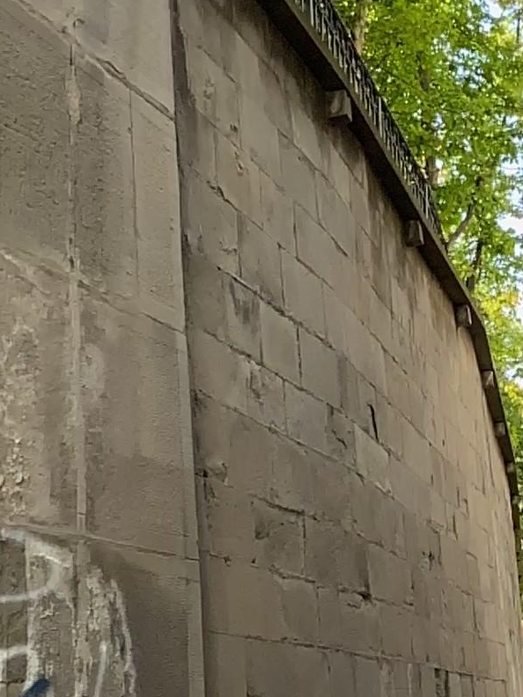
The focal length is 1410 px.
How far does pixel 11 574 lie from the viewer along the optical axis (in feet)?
11.8

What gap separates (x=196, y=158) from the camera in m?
5.06

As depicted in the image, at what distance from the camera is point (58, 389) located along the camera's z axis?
394 cm

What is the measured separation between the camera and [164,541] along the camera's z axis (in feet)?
14.3

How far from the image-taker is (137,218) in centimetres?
449

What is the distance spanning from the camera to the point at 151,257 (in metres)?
4.53
